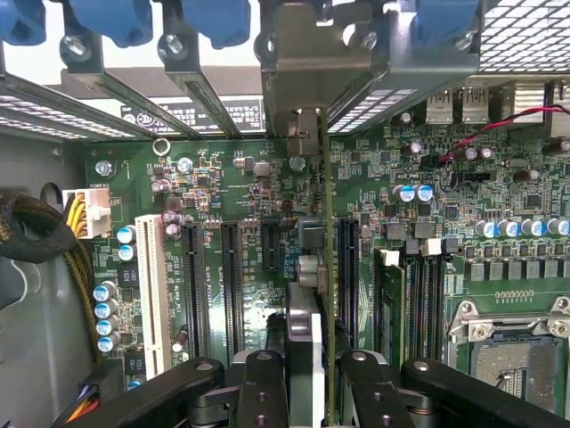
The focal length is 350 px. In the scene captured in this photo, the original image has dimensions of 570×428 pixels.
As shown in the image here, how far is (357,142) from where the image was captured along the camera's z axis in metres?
0.184

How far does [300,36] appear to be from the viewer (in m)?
0.073

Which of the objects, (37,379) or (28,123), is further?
(37,379)

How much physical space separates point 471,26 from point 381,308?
14.7 centimetres

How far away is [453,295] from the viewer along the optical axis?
0.636 feet

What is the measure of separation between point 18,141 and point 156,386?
12.0 centimetres

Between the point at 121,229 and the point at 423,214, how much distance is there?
0.157 meters

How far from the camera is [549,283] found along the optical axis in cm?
19.5

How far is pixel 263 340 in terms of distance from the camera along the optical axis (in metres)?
0.191

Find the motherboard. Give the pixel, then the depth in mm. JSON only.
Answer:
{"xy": [241, 178], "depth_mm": 183}

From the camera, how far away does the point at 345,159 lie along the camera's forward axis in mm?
184

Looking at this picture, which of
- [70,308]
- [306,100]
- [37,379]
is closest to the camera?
[306,100]

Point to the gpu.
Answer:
[329,268]

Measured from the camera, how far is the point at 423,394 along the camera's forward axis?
9.3 centimetres

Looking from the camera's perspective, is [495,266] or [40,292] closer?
[40,292]

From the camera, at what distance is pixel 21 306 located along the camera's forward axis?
0.470 feet

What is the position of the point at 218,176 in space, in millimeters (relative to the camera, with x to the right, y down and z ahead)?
(-34, -21, 183)

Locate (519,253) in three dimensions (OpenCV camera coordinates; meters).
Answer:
(0.130, 0.020, 0.192)

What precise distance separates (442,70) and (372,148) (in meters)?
0.110
